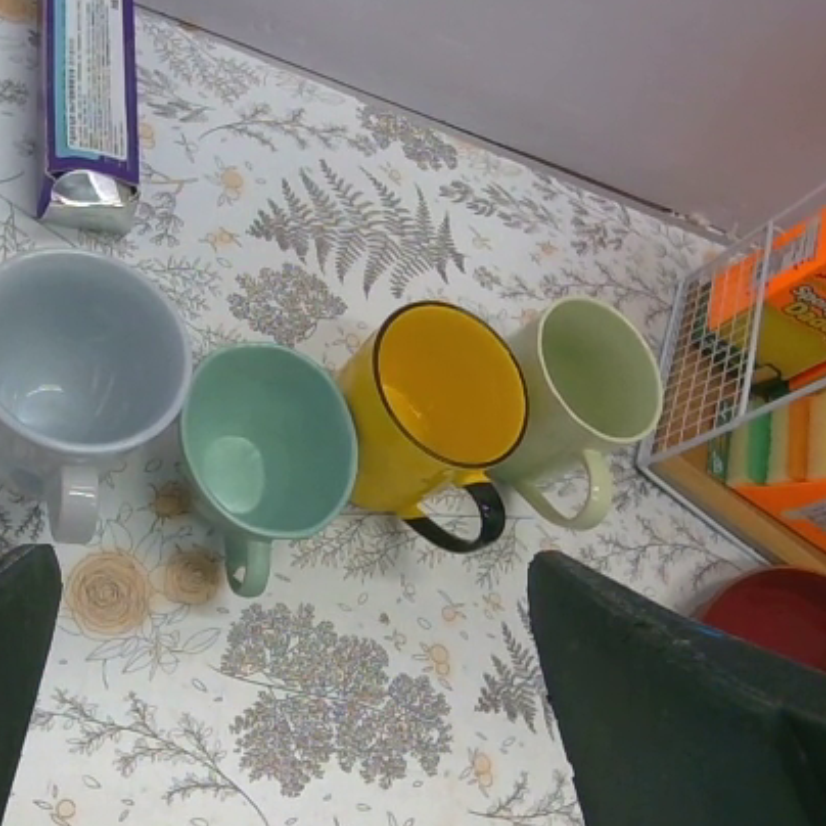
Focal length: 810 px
Euclidean distance, fingertips → the purple packet, in centimeters? 35.7 cm
